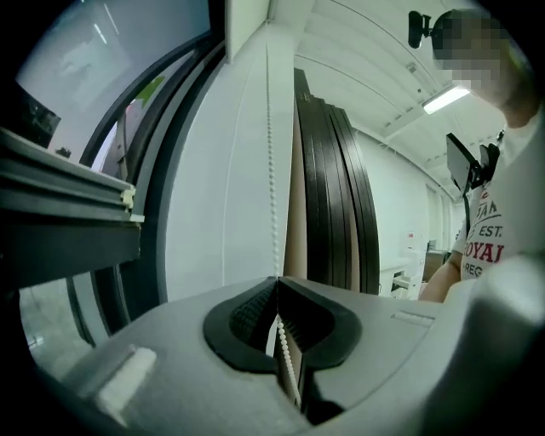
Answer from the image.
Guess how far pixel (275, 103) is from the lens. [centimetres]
~28.0 cm
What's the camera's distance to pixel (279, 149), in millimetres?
~269 mm
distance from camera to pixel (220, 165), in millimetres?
~245 mm
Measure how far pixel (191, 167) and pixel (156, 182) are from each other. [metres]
~0.077 m
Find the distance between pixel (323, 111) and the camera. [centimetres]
~50.8 cm
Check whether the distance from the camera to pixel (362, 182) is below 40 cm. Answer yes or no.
No
